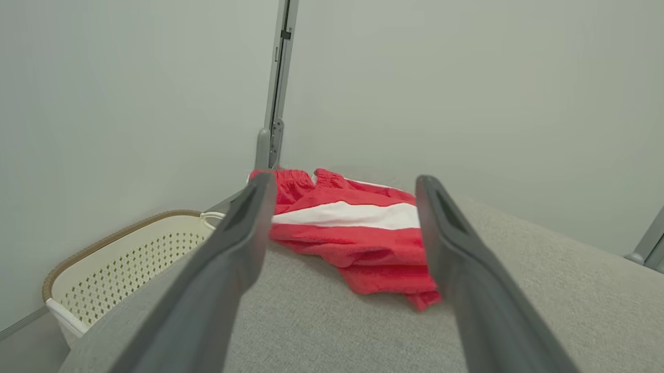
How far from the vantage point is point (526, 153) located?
2.632ft

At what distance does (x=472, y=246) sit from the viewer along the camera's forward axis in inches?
3.26

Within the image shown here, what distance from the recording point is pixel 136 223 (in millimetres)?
681

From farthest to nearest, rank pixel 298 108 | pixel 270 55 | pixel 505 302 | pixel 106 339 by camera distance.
pixel 298 108
pixel 270 55
pixel 106 339
pixel 505 302

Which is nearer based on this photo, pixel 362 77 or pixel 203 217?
pixel 203 217

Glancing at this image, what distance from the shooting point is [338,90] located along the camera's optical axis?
0.96 metres

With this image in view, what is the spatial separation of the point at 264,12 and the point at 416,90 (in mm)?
409

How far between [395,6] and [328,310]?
0.76 m

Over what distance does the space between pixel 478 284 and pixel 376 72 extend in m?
0.88

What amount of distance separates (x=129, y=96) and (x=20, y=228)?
0.25 metres

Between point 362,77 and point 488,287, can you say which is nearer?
point 488,287

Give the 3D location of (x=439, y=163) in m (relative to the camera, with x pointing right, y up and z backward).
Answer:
(0.278, 0.060, -0.906)

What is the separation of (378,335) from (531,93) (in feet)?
2.27

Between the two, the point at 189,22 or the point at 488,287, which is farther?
the point at 189,22

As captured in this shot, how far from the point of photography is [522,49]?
732 mm

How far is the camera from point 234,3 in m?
0.69

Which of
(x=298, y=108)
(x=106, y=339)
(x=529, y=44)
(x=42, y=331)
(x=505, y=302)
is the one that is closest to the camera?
(x=505, y=302)

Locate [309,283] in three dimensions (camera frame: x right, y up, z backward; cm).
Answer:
(-2.1, -9.1, -33.5)

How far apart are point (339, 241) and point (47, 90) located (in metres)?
0.44

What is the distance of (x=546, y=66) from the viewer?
724 millimetres

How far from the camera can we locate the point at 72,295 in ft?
1.86

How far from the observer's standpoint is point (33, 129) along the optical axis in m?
0.45

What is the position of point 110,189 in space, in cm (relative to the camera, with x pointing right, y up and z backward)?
(-37.9, -0.5, -59.9)
